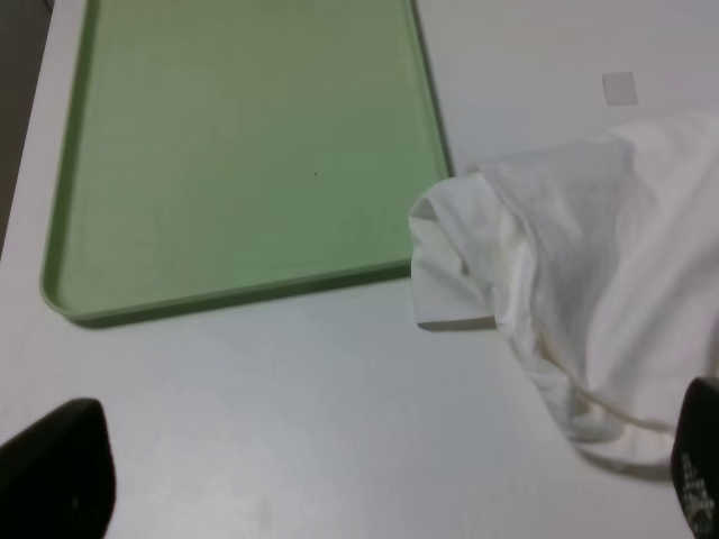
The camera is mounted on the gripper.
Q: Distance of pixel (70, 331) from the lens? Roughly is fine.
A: I'd estimate 36 cm.
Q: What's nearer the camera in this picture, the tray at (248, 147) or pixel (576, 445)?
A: The nearer one is pixel (576, 445).
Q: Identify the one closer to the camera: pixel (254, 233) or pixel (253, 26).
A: Pixel (254, 233) is nearer the lens.
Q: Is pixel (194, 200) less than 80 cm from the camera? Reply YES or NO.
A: YES
